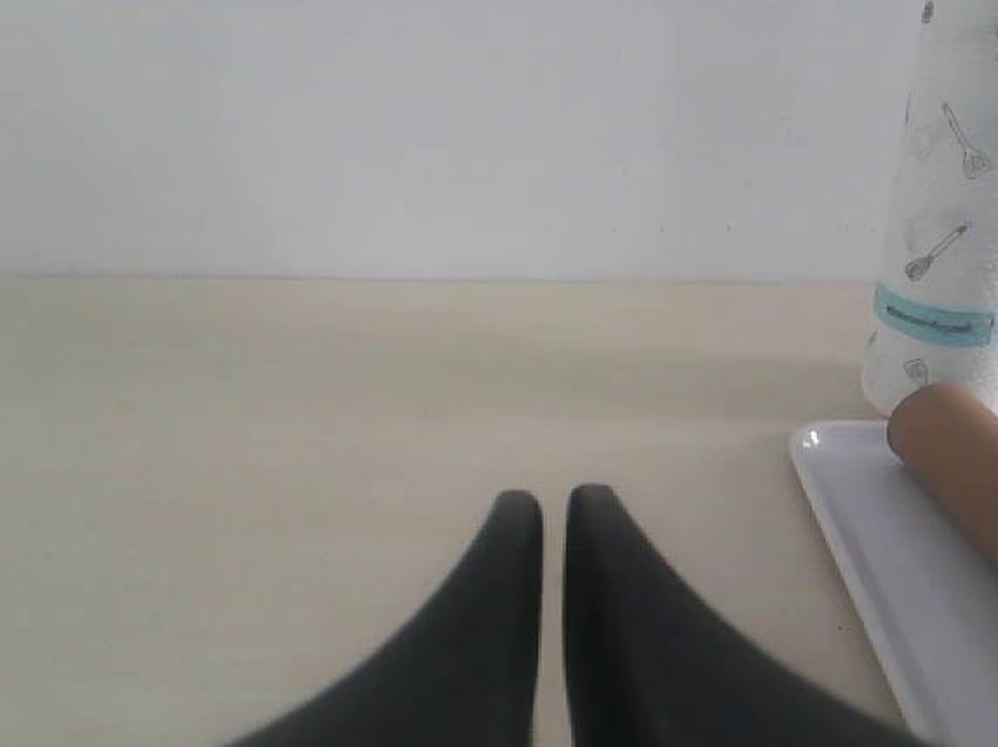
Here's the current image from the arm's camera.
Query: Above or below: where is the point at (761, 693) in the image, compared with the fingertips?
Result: Below
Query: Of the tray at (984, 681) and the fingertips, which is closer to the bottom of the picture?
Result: The tray at (984, 681)
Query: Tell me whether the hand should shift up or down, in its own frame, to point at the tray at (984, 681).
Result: Down
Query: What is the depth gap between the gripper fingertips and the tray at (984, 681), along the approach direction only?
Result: 6.9 in
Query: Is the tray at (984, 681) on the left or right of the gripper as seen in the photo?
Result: Right
